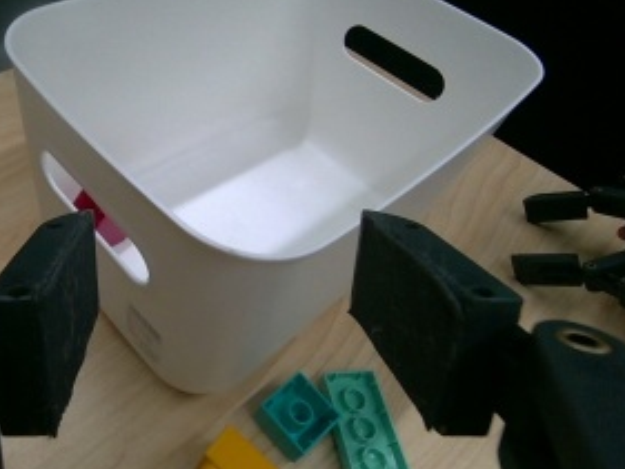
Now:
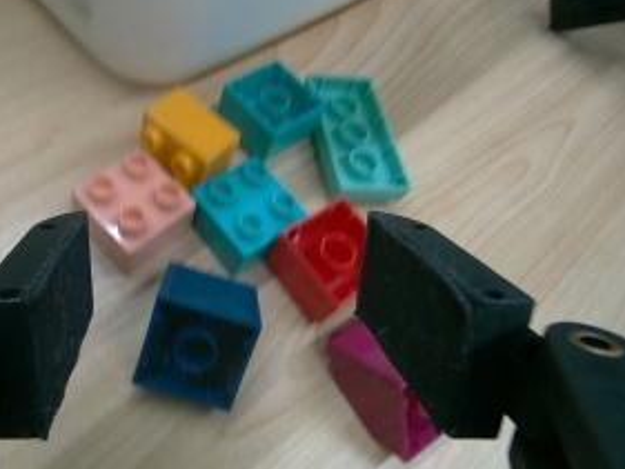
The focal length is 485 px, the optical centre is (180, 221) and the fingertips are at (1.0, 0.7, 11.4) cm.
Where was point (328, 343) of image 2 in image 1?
out of view
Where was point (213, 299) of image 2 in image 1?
out of view
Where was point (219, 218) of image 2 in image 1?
out of view
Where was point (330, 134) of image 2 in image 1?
[345, 428]
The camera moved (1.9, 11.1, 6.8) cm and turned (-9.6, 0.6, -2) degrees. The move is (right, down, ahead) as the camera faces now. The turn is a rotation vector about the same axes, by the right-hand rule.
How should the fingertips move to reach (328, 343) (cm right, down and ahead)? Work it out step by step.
Same point in image 1: out of view, so can't triangulate
Depth: about 16.1 cm
Right of the camera = (x - centre x) * depth / focal length = (328 - 180) * 16.1 / 485 = 4.9 cm
Down from the camera = (y - centre y) * depth / focal length = (343 - 221) * 16.1 / 485 = 4.0 cm
Offset = (right, down, depth) - fingertips = (4.9, 4.0, 16.1) - (1.0, 0.7, 11.4) = (3.9, 3.3, 4.7) cm
Is that point where the fingertips would close? no
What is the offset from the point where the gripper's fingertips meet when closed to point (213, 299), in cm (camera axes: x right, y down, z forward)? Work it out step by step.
Same point in image 1: out of view, so can't triangulate
Depth: about 14.6 cm
Right of the camera = (x - centre x) * depth / focal length = (213 - 180) * 14.6 / 485 = 1.0 cm
Down from the camera = (y - centre y) * depth / focal length = (299 - 221) * 14.6 / 485 = 2.3 cm
Offset = (right, down, depth) - fingertips = (1.0, 2.3, 14.6) - (1.0, 0.7, 11.4) = (0.0, 1.6, 3.2) cm
Is that point where the fingertips would close? no
